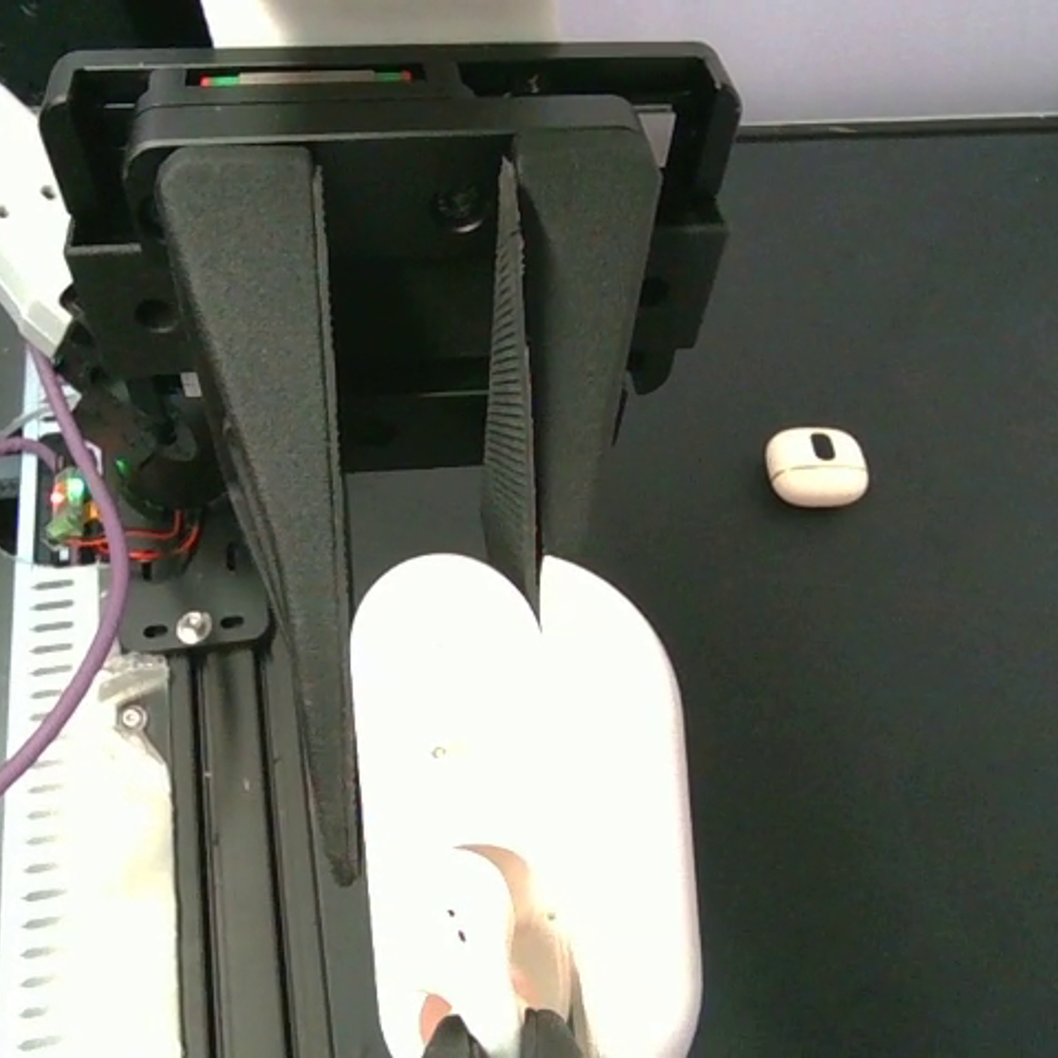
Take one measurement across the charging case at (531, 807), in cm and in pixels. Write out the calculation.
Actual size ≈ 3.8 cm
Endpoints: (362, 821), (687, 796)
Apparent size = sqrt((687 - 362)^2 + (821 - 796)^2) = 326 px
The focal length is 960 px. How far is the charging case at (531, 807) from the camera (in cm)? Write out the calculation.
Distance = focal length * actual size / apparent size = 960 * 3.8 / 326 = 11.2 cm
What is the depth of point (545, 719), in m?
0.112
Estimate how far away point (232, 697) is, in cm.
44.1
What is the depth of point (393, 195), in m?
0.127
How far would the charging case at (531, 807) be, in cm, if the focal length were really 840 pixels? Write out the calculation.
Distance = focal length * actual size / apparent size = 840 * 3.8 / 326 = 9.8 cm
